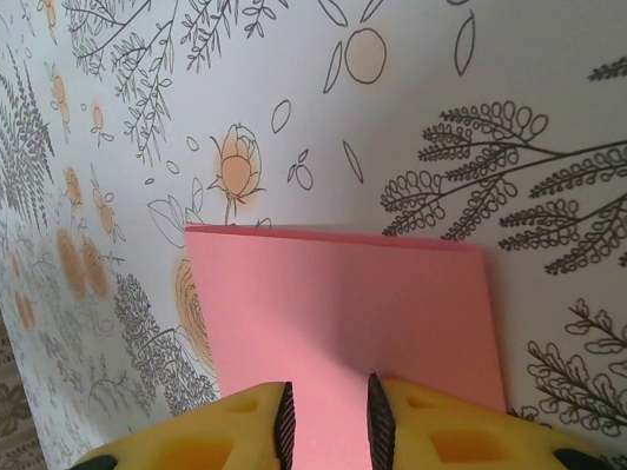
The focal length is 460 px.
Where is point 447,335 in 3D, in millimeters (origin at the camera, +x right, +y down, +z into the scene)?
(23, 17, 78)

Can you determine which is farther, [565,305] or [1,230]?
[1,230]

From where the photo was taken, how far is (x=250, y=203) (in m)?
0.113

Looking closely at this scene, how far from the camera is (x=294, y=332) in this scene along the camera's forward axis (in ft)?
0.362

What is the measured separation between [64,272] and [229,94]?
212mm

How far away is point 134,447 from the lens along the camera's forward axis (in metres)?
0.066

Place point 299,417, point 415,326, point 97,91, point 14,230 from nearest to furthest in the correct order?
point 415,326
point 299,417
point 97,91
point 14,230

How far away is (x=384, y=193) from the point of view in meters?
0.082

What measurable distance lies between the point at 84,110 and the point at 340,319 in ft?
0.480

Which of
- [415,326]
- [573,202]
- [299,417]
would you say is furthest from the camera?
[299,417]

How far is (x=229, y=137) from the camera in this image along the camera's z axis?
0.372 ft

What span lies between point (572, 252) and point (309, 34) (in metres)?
0.059

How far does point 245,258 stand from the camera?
0.118m

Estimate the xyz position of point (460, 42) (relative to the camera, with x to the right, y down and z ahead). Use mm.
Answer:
(21, -28, 65)

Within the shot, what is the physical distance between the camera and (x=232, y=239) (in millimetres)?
121

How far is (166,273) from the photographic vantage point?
162 millimetres

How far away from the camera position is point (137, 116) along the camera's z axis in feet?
0.489

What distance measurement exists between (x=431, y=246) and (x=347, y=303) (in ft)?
0.081

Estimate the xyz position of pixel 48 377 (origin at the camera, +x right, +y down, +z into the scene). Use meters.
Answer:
(-0.224, 0.121, 0.396)

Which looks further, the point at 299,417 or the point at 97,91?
the point at 97,91

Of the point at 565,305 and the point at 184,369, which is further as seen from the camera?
the point at 184,369
